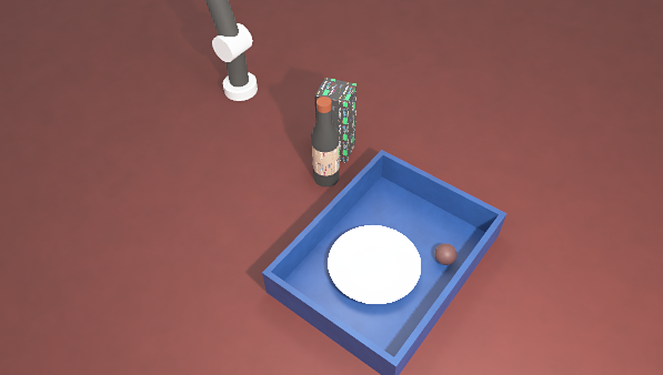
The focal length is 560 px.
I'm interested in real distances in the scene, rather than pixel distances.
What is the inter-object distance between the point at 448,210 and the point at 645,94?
66.5 centimetres

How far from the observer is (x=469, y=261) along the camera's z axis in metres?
1.05

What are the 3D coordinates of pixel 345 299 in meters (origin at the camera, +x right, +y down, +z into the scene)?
(0.028, 0.218, 1.087)

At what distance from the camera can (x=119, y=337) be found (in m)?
1.04

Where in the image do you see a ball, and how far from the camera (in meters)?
(445, 254), 1.105 meters

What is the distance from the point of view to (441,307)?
1.02 meters

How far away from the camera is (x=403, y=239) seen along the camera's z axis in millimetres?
1153

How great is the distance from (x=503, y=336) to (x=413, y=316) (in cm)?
16.6

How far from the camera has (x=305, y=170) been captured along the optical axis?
4.305 ft

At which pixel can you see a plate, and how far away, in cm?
(374,264), 113.3 cm

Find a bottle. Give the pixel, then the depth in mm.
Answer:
(325, 145), 1174 mm

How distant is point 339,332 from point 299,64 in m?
0.84

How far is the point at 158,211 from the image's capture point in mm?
1239

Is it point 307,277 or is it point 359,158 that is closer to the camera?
point 307,277

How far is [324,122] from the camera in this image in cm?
114.3

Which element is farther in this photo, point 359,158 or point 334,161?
point 359,158

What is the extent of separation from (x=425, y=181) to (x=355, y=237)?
0.20 meters

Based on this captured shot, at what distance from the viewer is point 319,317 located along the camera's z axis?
1006 millimetres

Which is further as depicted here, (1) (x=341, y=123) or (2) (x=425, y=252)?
(1) (x=341, y=123)

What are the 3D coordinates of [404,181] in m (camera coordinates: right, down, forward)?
(0.163, -0.014, 1.248)
